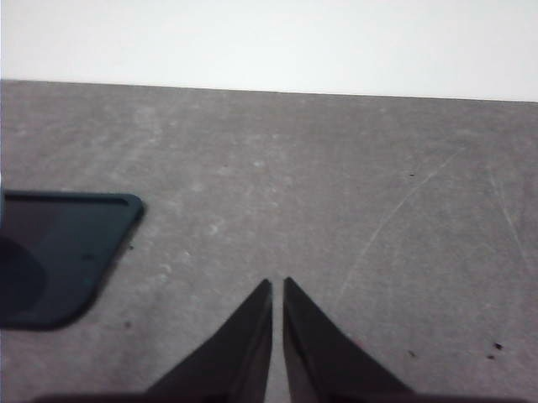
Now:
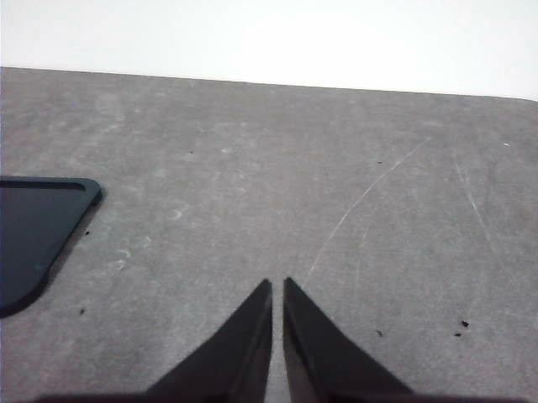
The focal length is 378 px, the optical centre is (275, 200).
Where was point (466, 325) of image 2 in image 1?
[500, 347]
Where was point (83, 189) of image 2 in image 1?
[126, 204]
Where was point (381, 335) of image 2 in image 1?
[414, 356]
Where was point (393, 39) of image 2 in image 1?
[426, 46]
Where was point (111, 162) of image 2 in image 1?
[150, 176]
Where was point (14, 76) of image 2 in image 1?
[58, 90]
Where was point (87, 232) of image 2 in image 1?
[131, 246]
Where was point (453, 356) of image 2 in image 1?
[486, 379]
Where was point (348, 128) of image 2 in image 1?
[379, 138]
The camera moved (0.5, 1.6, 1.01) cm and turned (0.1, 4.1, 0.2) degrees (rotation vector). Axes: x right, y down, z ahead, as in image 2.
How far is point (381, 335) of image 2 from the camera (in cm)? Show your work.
Same point in image 1: (414, 356)
Lens distortion: small
With the camera's turn undone = (414, 356) rotated by (-0.1, -4.1, -0.2) degrees = (385, 353)
Parallax in y = 353 - 335 = 18 px
Pixels from centre = 353 - 200 = 153 px
Depth = (focal length · move down - pixels from centre · move ahead) / parallax = (378 · 1.6 - 153 · 1.01) / 18 = (604.8 - 154.53) / 18 = 450.27 / 18 = 25.0 cm
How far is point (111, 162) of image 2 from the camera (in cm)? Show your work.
Same point in image 1: (150, 176)
Lens distortion: small
With the camera's turn undone = (150, 176) rotated by (-0.1, -4.1, -0.2) degrees = (119, 177)
Parallax in y = 177 - 162 = 15 px
Pixels from centre = 177 - 200 = -23 px
Depth = (focal length · move down - pixels from centre · move ahead) / parallax = (378 · 1.6 - (-23) · 1.01) / 15 = (604.8 - (-23.23)) / 15 = 628.03 / 15 = 41.9 cm
